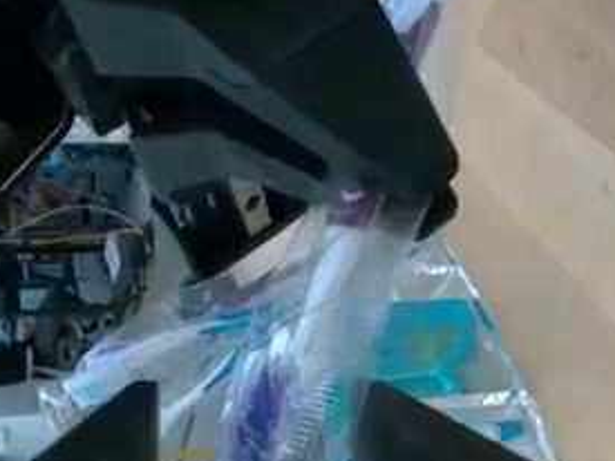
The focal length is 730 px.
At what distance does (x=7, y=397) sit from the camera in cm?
476.2

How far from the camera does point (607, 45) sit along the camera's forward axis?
0.926 feet

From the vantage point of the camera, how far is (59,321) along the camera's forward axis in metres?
4.551

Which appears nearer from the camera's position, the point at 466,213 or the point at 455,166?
the point at 455,166

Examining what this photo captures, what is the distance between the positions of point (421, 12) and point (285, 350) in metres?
0.073

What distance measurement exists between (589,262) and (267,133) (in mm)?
176

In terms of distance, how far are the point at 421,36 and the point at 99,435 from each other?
100 millimetres

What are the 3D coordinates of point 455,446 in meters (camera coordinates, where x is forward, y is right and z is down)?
(0.083, 0.016, 0.024)

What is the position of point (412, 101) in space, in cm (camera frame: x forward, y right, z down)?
(13.3, 1.8, -2.2)

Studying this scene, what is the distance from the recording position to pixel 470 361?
0.326 meters

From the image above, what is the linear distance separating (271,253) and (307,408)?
12.6cm

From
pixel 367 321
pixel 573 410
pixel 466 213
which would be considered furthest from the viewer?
pixel 466 213

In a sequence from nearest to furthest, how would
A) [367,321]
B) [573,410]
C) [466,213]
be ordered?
1. [367,321]
2. [573,410]
3. [466,213]

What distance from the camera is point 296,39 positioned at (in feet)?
0.448

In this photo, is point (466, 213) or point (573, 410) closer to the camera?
point (573, 410)

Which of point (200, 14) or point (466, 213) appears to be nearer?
point (200, 14)

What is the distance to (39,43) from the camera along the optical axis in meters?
0.173

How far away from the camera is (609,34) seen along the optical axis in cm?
28.2

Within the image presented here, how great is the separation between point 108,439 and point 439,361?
0.256 meters

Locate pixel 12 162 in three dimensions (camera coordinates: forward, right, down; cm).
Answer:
(17.4, -7.4, -1.7)

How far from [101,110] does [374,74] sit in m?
0.082

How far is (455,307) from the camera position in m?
0.337

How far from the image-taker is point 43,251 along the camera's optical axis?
14.737 ft
